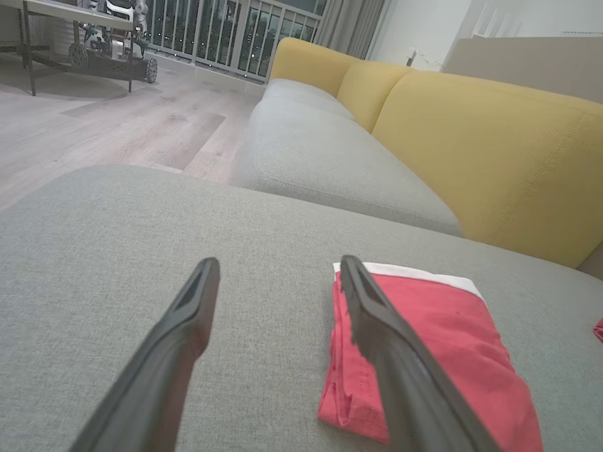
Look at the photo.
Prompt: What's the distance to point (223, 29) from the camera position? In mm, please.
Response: 3554

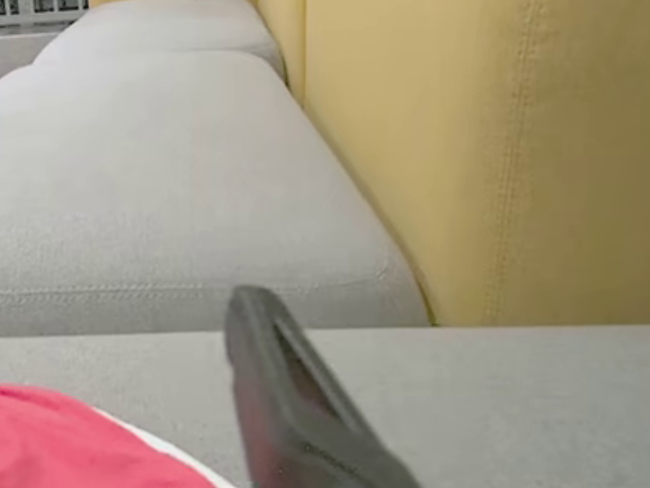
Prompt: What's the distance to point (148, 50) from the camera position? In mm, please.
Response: 1693

